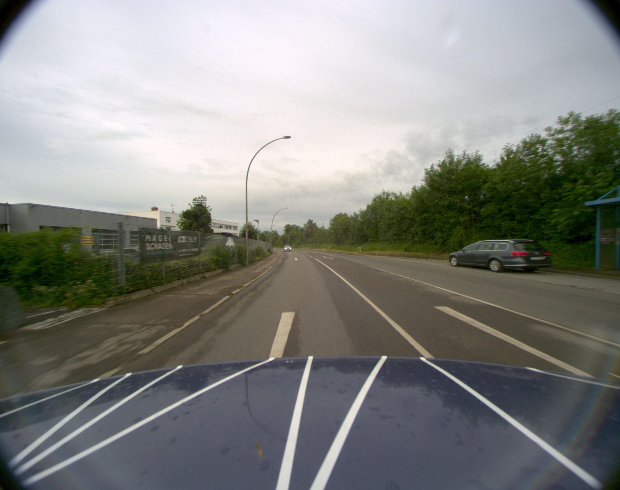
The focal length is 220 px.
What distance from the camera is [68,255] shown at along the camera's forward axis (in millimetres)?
5793

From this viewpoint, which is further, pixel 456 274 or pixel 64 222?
pixel 64 222

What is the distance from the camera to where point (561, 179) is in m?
13.4

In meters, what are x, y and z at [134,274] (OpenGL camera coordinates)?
(-5.02, -0.77, -6.18)

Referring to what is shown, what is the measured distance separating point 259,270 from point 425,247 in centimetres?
1731

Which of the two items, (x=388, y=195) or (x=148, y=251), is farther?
(x=388, y=195)

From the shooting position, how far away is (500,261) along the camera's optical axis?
380 inches

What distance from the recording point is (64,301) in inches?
212

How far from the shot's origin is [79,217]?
88.1ft

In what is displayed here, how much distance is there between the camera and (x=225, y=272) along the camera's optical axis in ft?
41.6

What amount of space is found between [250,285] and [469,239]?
719 inches

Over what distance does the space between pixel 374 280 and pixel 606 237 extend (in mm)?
9747

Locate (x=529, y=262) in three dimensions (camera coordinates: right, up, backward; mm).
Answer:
(9046, -640, -9029)

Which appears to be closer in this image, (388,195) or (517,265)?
(517,265)

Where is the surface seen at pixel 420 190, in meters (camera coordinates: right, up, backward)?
(10.87, 5.66, -21.63)

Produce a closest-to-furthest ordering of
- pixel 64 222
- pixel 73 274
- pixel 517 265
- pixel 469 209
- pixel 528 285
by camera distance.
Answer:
pixel 73 274, pixel 528 285, pixel 517 265, pixel 469 209, pixel 64 222

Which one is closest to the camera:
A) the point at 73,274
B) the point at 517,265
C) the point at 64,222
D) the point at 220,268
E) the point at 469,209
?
the point at 73,274

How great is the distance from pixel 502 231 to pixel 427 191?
6.81 meters

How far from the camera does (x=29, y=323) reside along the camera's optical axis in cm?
451

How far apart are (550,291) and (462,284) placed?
7.32 ft

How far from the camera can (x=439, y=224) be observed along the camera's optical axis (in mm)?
19018

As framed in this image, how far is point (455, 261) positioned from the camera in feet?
41.5

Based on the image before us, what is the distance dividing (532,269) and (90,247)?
49.6 ft
